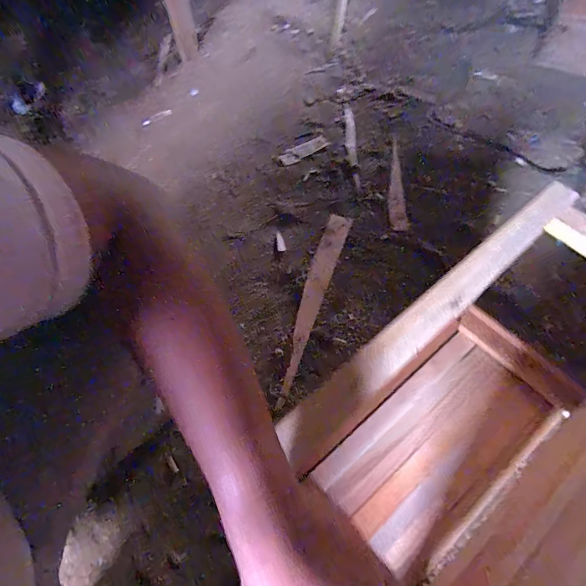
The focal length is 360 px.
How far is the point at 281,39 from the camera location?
1154 mm

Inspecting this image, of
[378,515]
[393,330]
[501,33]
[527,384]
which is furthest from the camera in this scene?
[501,33]

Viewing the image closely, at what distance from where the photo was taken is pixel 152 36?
0.75 metres

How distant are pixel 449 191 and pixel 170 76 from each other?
86.9cm

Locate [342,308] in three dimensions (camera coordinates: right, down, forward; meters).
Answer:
(0.110, 0.035, 0.793)

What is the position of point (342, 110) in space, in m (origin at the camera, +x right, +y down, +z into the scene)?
(0.141, -0.522, 1.029)

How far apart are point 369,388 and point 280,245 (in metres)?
0.54

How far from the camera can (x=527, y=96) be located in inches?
39.69

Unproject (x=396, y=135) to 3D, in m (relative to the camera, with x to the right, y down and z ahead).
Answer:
(0.278, -0.421, 0.965)

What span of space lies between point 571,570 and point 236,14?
1.56 meters

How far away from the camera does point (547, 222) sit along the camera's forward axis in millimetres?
435

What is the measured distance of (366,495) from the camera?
1.964 feet

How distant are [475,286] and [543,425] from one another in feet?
1.39

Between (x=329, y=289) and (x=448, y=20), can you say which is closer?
(x=329, y=289)

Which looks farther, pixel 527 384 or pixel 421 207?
pixel 421 207

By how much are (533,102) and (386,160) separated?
0.46m

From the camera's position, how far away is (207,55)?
3.685 ft

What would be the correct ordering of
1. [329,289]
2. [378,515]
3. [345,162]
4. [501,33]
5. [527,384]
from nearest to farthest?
[378,515]
[527,384]
[329,289]
[345,162]
[501,33]

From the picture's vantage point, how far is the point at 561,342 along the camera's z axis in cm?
70.3

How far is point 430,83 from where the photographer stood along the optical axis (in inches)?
40.71

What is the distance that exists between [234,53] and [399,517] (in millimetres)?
1283

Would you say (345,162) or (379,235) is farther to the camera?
(345,162)

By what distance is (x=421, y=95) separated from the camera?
3.335 feet
